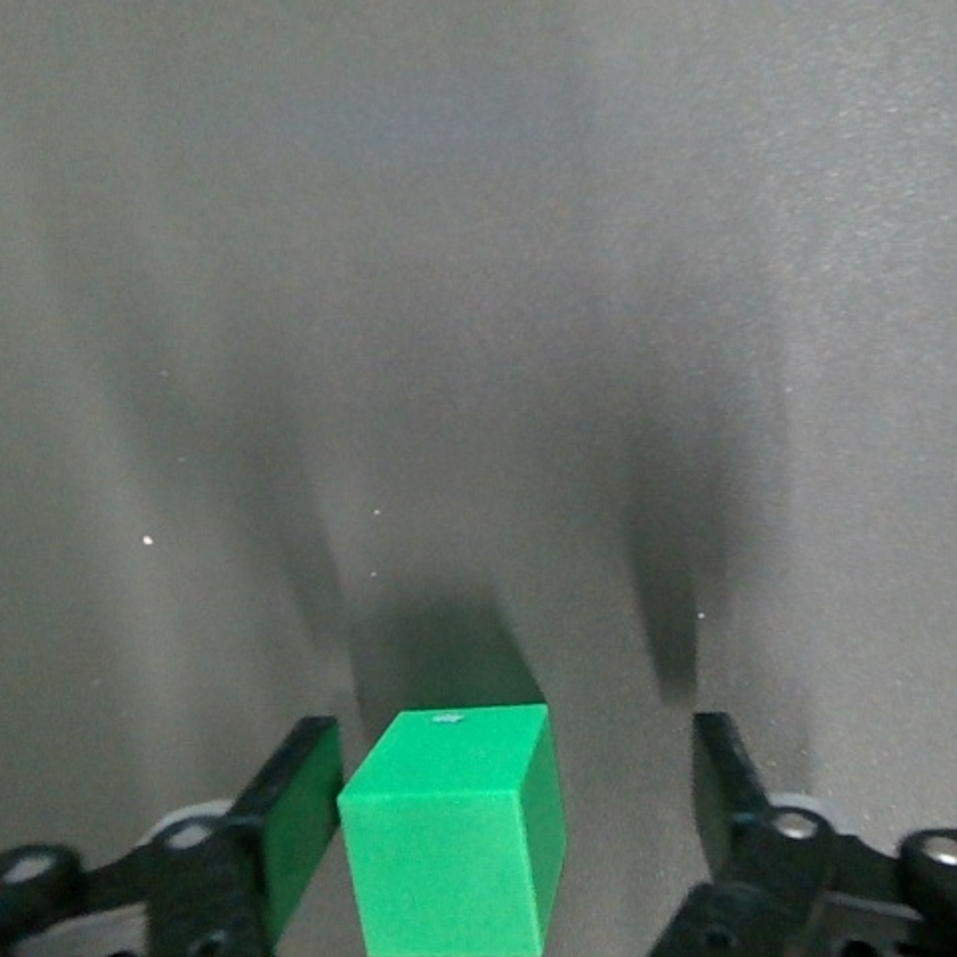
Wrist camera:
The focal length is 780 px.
### Q: how far are the fingertips from the green cube seen at (451, 812)?
3.9cm

